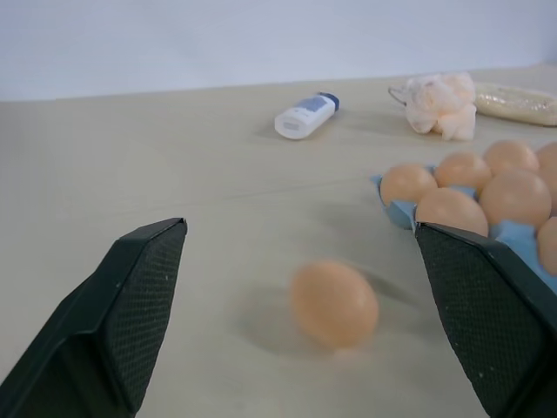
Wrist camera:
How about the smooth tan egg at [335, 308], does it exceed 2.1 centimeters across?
Yes.
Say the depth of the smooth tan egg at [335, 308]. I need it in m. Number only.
0.154
